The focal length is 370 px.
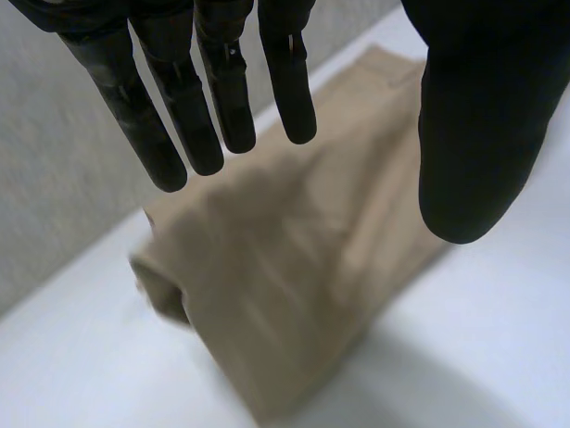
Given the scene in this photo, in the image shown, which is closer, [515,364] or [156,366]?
[515,364]

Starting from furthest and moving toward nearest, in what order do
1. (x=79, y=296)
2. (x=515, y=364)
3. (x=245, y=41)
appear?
(x=245, y=41) > (x=79, y=296) > (x=515, y=364)

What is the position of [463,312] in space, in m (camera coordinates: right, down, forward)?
(0.185, 0.102, 0.375)

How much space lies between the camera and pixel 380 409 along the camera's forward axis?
341 millimetres

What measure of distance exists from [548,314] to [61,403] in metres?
0.549

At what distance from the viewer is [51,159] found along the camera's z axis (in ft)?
2.005

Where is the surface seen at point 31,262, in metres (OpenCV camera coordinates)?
(-0.440, 0.085, 0.624)

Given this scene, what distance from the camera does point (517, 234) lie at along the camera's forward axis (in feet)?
1.336

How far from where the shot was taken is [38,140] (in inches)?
23.47

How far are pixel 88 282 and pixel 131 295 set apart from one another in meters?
0.107

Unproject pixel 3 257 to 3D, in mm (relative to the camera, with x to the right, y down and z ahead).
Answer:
(-473, 72, 602)

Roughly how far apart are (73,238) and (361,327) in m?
0.538

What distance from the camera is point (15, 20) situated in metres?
0.553

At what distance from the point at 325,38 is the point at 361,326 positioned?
2.283 ft

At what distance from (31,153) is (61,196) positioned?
0.276 ft

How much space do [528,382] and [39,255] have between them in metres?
0.719

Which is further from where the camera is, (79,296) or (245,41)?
(245,41)

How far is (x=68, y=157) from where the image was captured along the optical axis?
623 millimetres

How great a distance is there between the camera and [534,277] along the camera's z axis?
1.223 feet

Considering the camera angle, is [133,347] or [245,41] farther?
[245,41]

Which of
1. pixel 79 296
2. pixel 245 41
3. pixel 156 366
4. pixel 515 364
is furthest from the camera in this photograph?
pixel 245 41

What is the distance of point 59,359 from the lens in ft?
1.589

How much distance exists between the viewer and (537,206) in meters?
0.421
